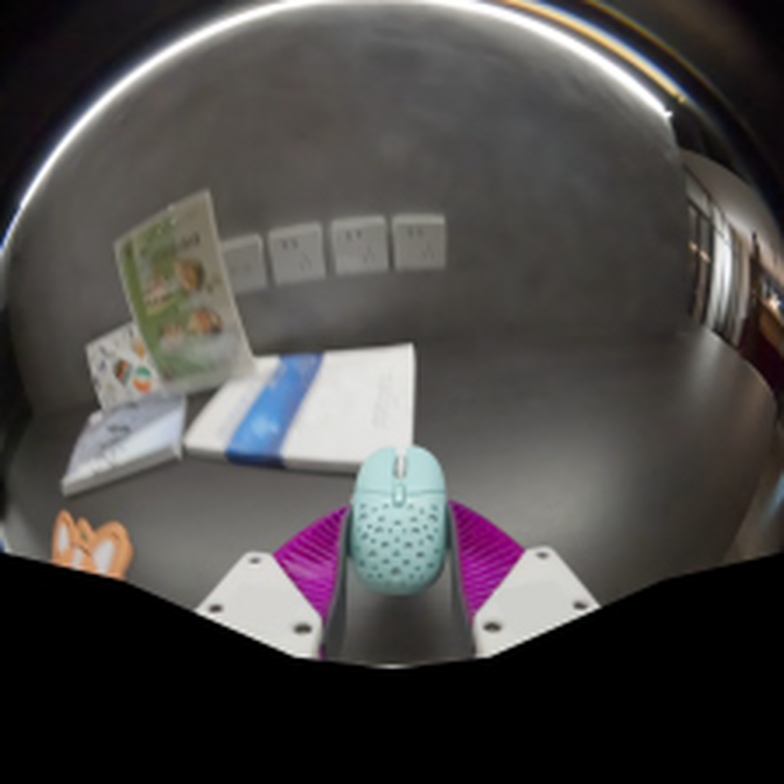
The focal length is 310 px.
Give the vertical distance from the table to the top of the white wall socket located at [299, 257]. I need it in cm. It reaches 22.7 cm.
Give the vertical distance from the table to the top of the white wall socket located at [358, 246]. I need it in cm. It reaches 22.4 cm.
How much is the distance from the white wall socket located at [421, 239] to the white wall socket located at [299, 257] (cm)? 20.4 cm
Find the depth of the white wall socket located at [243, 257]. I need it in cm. Approximately 42.9 cm.
